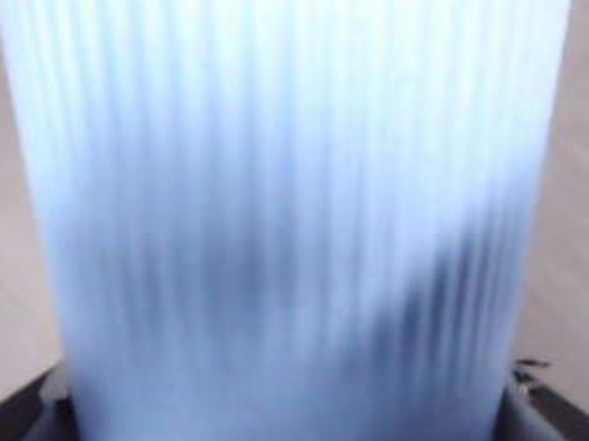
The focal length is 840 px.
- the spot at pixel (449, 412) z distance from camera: 0.10 m
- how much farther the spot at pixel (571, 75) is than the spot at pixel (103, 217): 0.25 m
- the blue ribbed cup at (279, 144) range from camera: 0.07 m
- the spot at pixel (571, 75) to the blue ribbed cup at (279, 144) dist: 0.29 m
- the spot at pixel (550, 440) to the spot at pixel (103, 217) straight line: 0.06 m
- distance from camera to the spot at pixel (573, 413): 0.11 m
